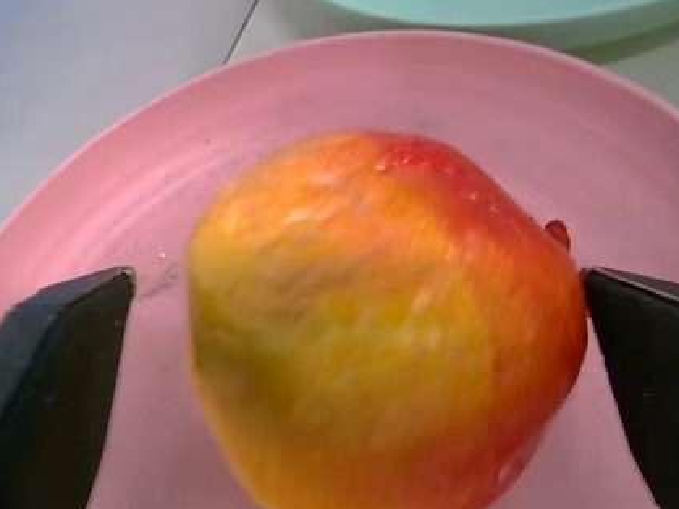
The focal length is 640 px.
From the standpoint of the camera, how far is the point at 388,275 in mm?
84

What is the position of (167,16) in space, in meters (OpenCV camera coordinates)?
(-0.074, -0.103, 0.271)

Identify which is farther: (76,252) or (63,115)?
(63,115)

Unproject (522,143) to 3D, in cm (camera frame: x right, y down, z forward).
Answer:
(4.6, -2.8, 16.4)

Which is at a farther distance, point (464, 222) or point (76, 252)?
point (76, 252)

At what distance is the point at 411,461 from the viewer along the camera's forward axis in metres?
0.09

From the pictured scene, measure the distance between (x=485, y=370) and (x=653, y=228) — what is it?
0.08 meters

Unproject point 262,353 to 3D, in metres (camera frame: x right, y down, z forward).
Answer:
(-0.011, 0.014, 0.087)

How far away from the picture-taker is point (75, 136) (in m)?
0.24

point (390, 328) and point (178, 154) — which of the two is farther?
point (178, 154)

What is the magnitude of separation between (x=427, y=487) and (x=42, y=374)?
53 mm

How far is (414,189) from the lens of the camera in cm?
9.2

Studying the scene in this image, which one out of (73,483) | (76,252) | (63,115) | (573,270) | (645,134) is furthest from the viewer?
(63,115)

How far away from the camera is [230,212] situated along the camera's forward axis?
0.313ft

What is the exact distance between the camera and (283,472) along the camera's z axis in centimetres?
9.2

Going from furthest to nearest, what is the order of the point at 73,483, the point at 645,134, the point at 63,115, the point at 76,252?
1. the point at 63,115
2. the point at 76,252
3. the point at 645,134
4. the point at 73,483

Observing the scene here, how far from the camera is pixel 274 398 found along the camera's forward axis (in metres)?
0.09

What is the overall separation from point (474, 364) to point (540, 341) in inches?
0.42

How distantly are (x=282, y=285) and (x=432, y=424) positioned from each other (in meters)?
0.03

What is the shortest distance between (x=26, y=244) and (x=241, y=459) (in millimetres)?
114

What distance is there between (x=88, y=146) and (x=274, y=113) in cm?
5.6

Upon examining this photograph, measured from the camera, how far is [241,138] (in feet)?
0.63

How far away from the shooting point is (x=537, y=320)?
0.09 meters
